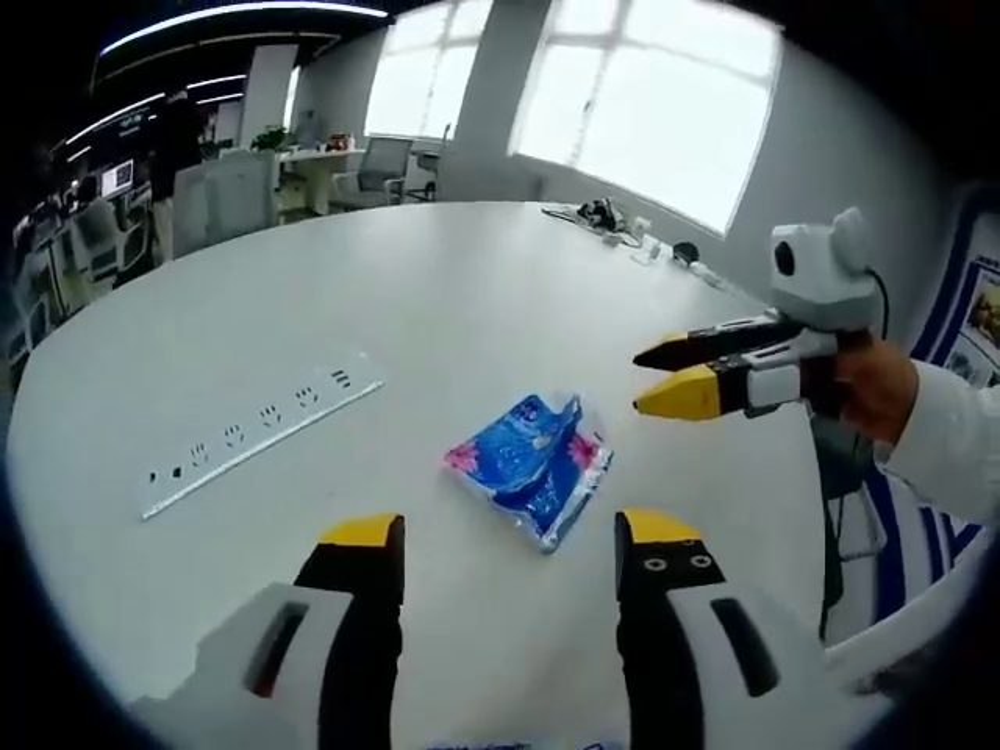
A tray lid slides in from the camera's right side. Which is hidden last: the small blue packet at pixel (539,461) or the white power strip?
Answer:
the white power strip
From the camera's view, is the claim 'the small blue packet at pixel (539,461) is not left of the white power strip' mistaken?
Answer:
no
